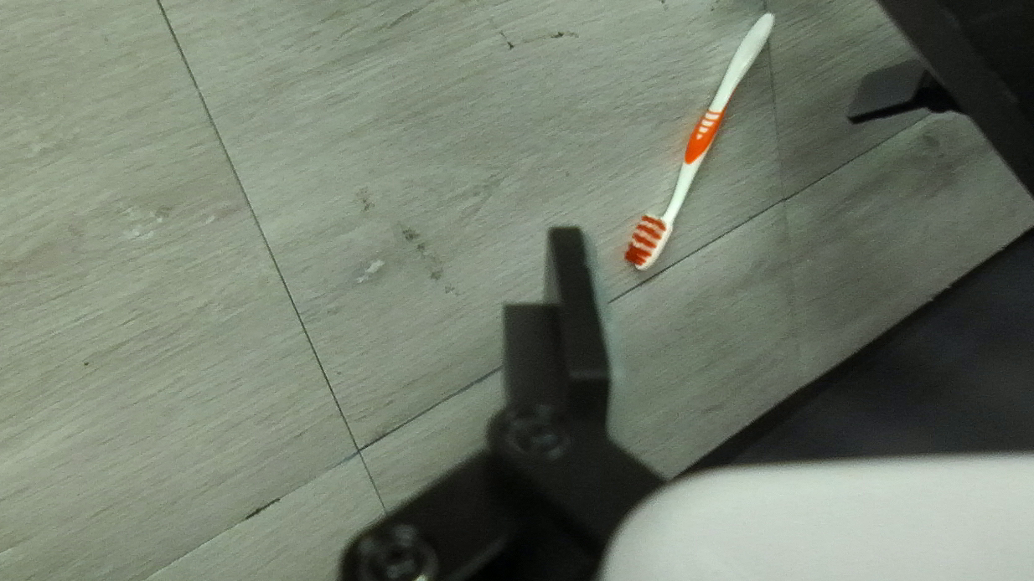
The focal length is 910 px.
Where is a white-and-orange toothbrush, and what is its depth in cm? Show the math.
Location: (652, 233)
Edges: (634, 266), (769, 14)
Span in the image = √((769 − 634)² + (266 − 14)²) = 286 px
True span ≈ 15.9 cm
Depth = focal length × true span / span in the image = 910 × 15.9 / 286 = 50.6 cm
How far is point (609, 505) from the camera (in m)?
0.095
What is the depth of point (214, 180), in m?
0.383
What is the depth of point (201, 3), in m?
0.357
